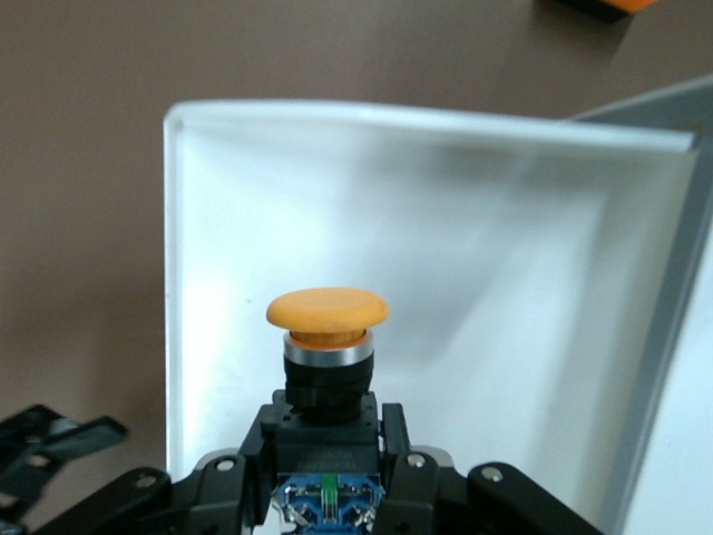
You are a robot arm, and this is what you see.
the yellow cap located at (320, 317) size along longest axis - 39 mm
